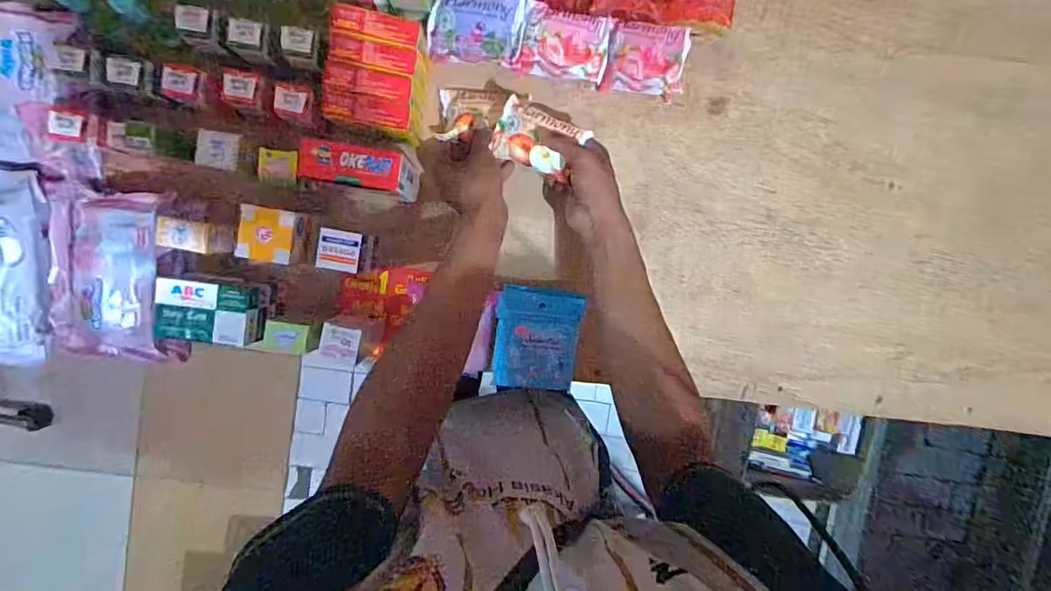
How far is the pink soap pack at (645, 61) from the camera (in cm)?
58.2
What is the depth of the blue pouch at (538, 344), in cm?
59.5
